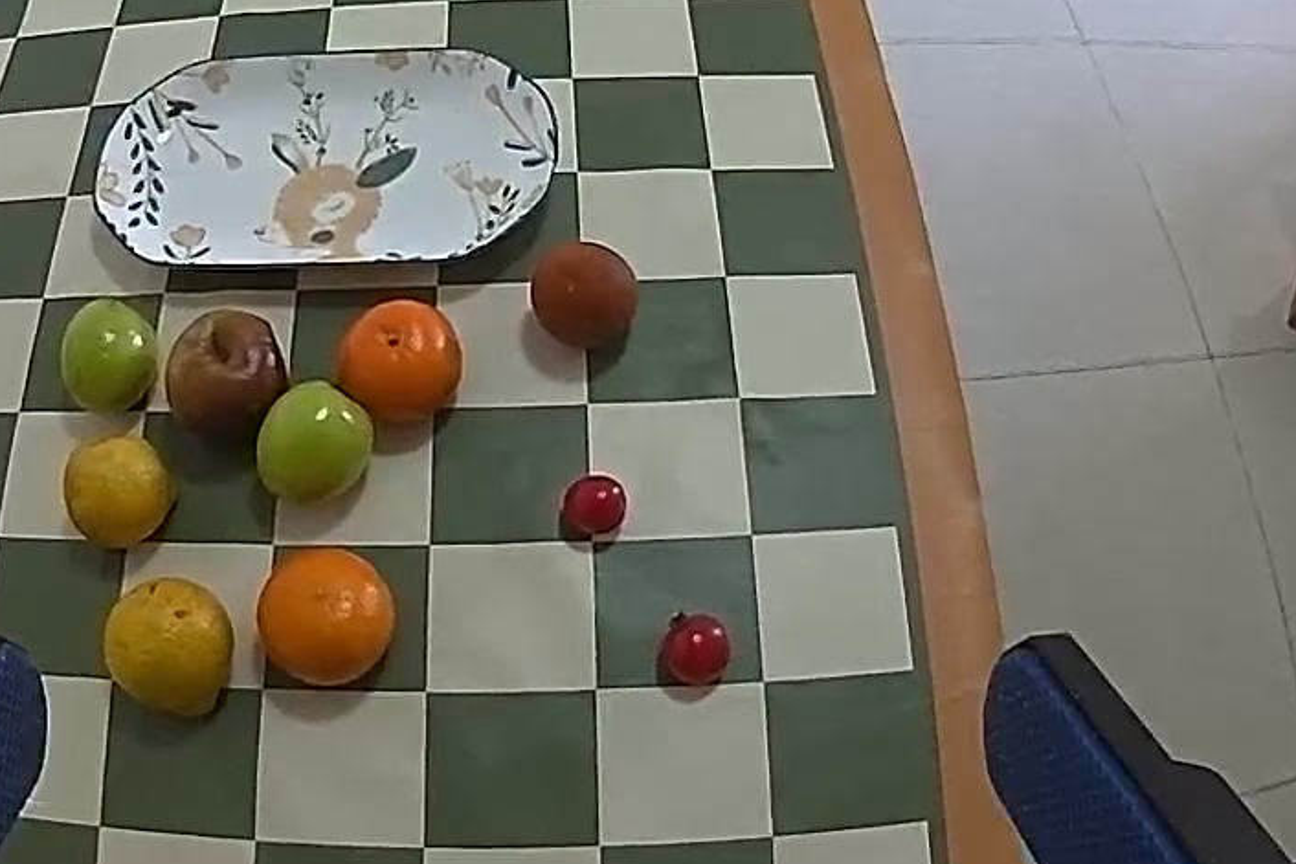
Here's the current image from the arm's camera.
When carrying the checkered cloth at (x=516, y=822) past obstacles, does the arm need less clearance than with the oval plate at (x=353, y=153)?

No

Would cropping away the right half of the photo leave the oval plate at (x=353, y=153) in it?

Yes

Which would take more wrapping paper to cover completely, the oval plate at (x=353, y=153) or the checkered cloth at (x=516, y=822)?

The checkered cloth

